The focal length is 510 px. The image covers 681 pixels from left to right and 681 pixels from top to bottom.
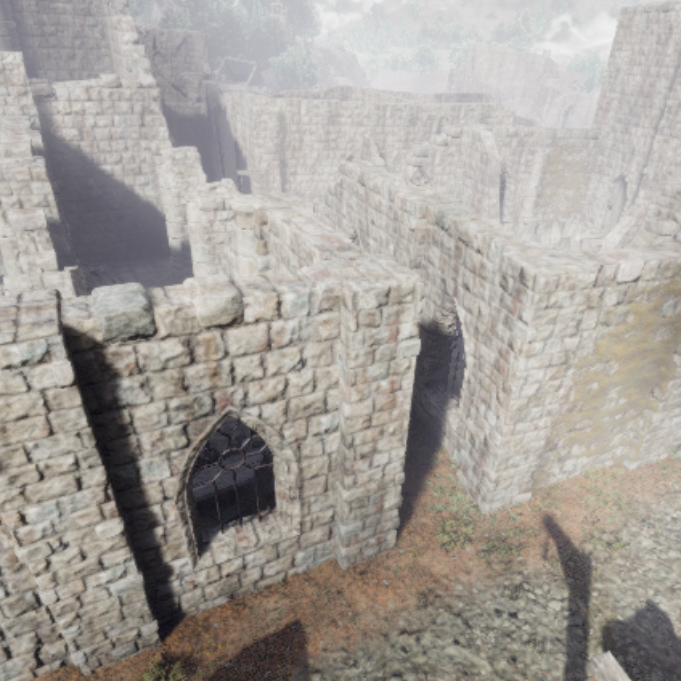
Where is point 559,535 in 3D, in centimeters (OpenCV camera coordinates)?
(511, 456, 1118)

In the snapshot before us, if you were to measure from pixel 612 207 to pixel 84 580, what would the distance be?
34.2 metres

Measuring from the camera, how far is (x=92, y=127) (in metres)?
23.4

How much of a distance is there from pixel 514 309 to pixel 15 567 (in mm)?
9398

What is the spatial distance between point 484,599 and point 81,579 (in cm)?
735

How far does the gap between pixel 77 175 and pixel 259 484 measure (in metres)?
18.6

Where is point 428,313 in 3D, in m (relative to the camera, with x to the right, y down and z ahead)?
(2.43, -0.67, 14.14)

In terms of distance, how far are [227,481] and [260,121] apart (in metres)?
22.2

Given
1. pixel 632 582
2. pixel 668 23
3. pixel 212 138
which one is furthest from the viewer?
pixel 212 138

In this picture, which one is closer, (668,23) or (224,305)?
(224,305)

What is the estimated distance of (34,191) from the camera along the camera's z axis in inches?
567

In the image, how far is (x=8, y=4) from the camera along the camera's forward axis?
28.0 metres

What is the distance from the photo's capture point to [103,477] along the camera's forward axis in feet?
23.6

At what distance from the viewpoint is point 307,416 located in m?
8.74

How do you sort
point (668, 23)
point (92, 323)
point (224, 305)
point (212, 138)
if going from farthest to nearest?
point (212, 138) → point (668, 23) → point (224, 305) → point (92, 323)

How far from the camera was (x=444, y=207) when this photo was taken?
12.8 metres

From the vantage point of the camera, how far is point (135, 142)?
24.2 meters

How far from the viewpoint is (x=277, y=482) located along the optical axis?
9.48m

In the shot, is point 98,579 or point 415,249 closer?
point 98,579

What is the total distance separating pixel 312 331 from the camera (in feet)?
26.4

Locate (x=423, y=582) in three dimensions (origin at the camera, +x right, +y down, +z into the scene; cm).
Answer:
(174, 511, 1021)

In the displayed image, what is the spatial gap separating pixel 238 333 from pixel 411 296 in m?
2.70

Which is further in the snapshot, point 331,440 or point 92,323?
point 331,440
